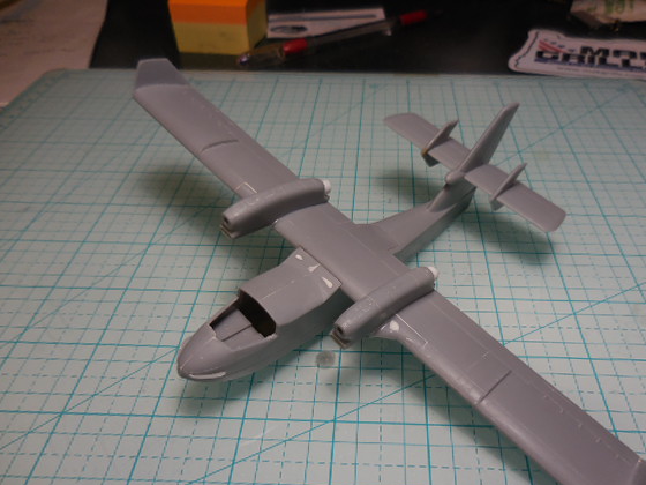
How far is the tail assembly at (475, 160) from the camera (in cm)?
19.7
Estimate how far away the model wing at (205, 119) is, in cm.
18.5
